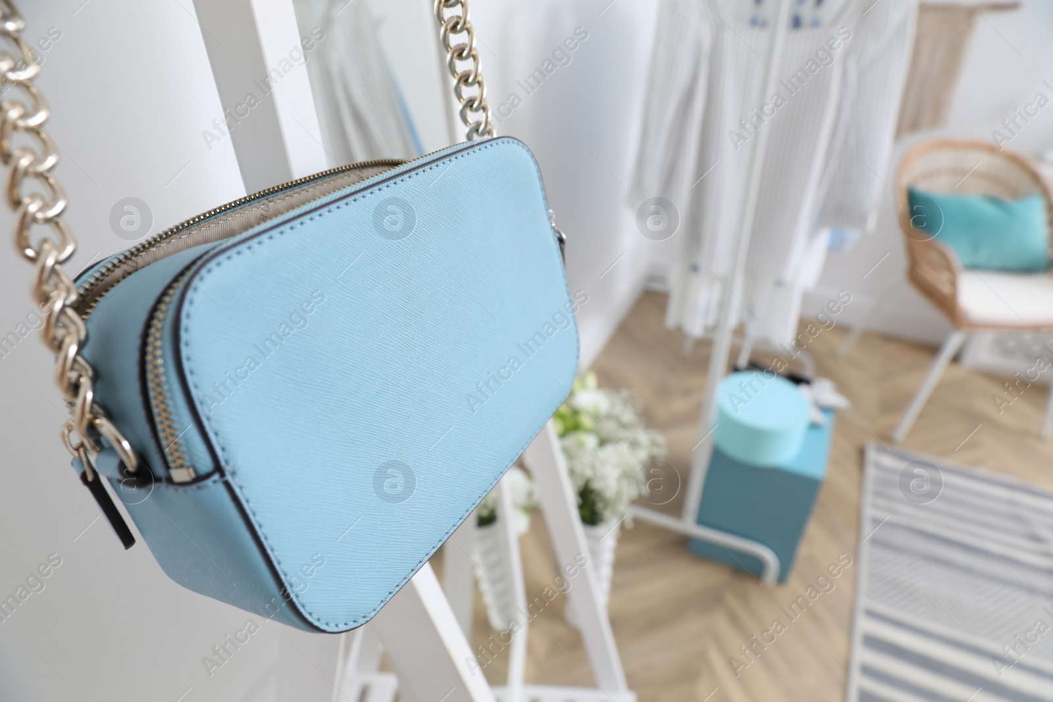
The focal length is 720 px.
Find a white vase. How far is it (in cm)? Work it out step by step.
Position in the image: (492, 574)
Edges: (484, 526), (503, 629)
Span in pixels = sqrt((503 - 484)^2 + (629 - 526)^2) = 105 px
Actual span ≈ 19.7 cm
Distance = focal length * actual span / span in pixels = 720 * 19.7 / 105 = 135.1 cm
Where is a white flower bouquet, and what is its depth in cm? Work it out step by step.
Position in the image: (605, 449)
Edges: (595, 374), (613, 520)
Span in pixels = sqrt((613 - 595)^2 + (520 - 374)^2) = 147 px
Actual span ≈ 29.5 cm
Distance = focal length * actual span / span in pixels = 720 * 29.5 / 147 = 144.5 cm
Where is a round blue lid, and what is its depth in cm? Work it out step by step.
Position in the image: (763, 400)
Edges: (719, 391), (809, 412)
Span in pixels = sqrt((809 - 719)^2 + (412 - 391)^2) = 92 px
Actual span ≈ 20.0 cm
Distance = focal length * actual span / span in pixels = 720 * 20.0 / 92 = 156.5 cm
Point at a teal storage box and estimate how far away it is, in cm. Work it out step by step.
Position in the image: (765, 500)
Edges: (705, 557), (832, 431)
Span in pixels = sqrt((832 - 705)^2 + (557 - 431)^2) = 179 px
Actual span ≈ 39.3 cm
Distance = focal length * actual span / span in pixels = 720 * 39.3 / 179 = 158.1 cm
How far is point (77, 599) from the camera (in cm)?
83.1
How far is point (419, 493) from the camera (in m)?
0.64
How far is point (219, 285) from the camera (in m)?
0.54
